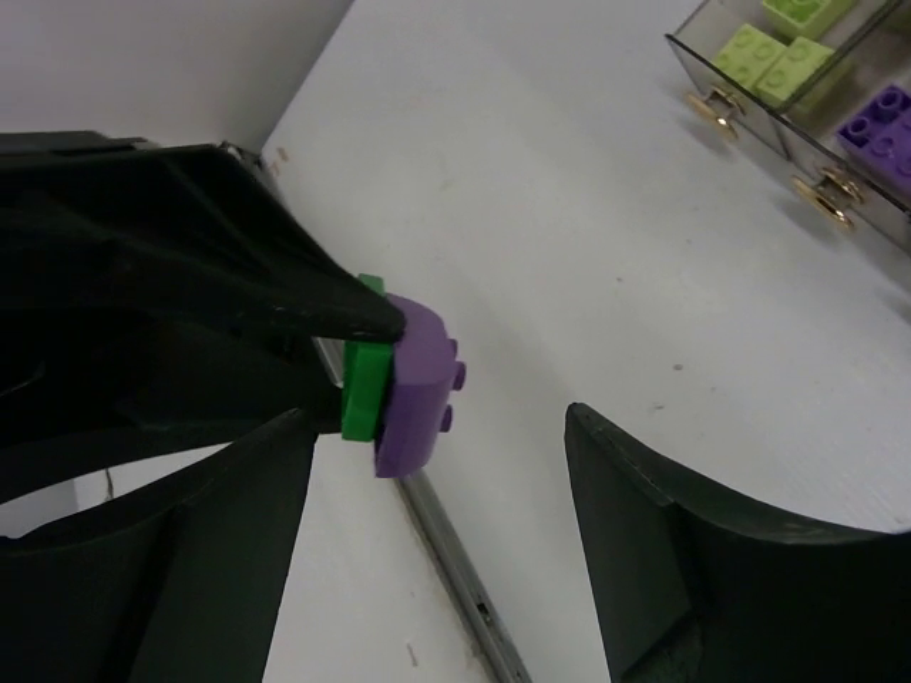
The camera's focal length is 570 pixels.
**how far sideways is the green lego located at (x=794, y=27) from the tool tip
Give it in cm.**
18.9 cm right

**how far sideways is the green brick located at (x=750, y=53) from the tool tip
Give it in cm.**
17.4 cm right

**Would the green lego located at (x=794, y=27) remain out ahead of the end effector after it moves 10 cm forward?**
yep

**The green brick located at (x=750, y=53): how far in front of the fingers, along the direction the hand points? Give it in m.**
0.250 m

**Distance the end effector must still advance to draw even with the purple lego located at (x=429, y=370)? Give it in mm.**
15 mm

